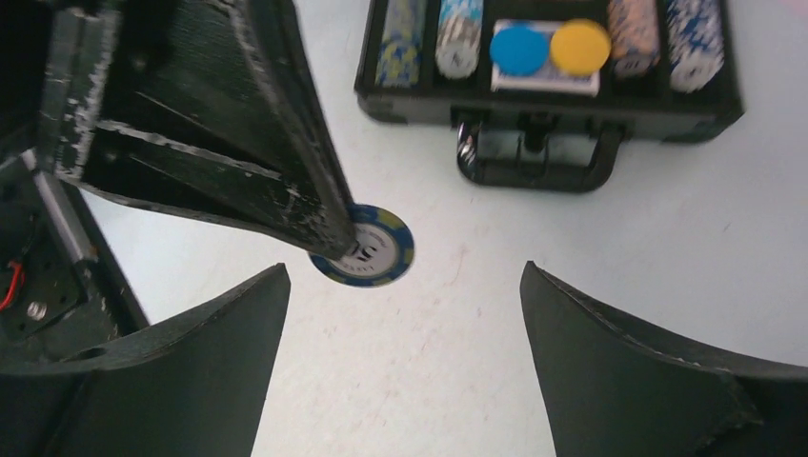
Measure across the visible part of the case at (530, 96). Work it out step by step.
Real size ≈ 32.7 cm
Edges: (357, 96), (740, 96)
Size in pixels = 740 − 357 = 383 px
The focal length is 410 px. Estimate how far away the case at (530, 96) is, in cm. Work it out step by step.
Depth = focal length × real size / size in pixels = 410 × 32.7 / 383 = 35.0 cm
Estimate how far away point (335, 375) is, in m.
0.35
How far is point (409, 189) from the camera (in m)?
0.39
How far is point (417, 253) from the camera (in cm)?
37.5
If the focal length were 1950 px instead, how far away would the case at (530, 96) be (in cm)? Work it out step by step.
Depth = focal length × real size / size in pixels = 1950 × 32.7 / 383 = 166.5 cm
